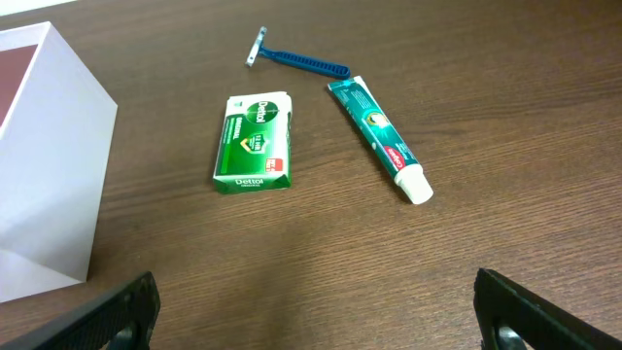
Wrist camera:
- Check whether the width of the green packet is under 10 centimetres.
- Yes.
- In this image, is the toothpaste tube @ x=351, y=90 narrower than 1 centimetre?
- No.
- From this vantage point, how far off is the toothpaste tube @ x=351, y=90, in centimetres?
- 29 centimetres from the camera.
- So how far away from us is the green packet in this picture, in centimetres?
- The green packet sits about 24 centimetres away.
